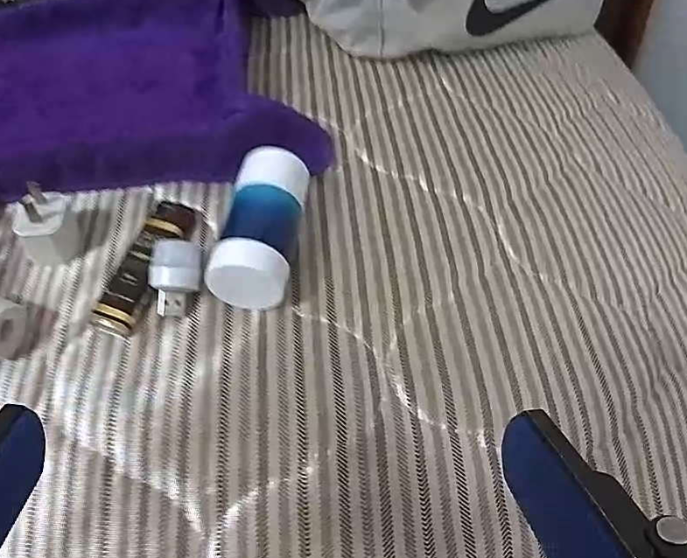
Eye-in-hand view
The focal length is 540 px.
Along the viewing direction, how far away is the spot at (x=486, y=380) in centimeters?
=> About 23.4cm.
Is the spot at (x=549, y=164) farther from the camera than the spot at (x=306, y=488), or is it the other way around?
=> The spot at (x=549, y=164) is further away.
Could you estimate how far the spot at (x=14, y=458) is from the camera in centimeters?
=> About 8.4cm.
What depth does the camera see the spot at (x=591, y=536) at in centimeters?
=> It's about 7.5cm away.
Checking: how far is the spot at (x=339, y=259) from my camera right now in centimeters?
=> Estimated at 26.7cm.
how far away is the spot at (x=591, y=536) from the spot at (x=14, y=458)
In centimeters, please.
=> It's about 10.3cm.
